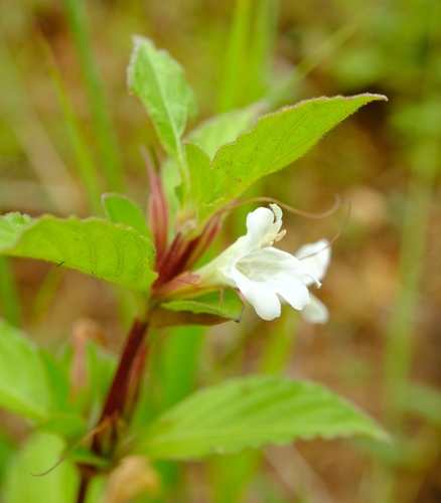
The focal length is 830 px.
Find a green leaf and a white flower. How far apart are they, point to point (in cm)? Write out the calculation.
Green leaf: at (252, 417), depth ≈ 18.2 cm
White flower: at (270, 269), depth ≈ 14.4 cm
Difference across the image ≈ 3.3 cm
Depth difference = 18.2 − 14.4 = 3.8 cm
Total distance = √(difference across the image² + depth difference²) = √(3.3² + 3.8²) = 5.0 cm
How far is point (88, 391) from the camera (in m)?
0.18
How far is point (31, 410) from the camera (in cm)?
17.8
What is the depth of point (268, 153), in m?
0.14
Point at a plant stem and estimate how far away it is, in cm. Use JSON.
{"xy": [121, 379], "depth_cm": 16.2}
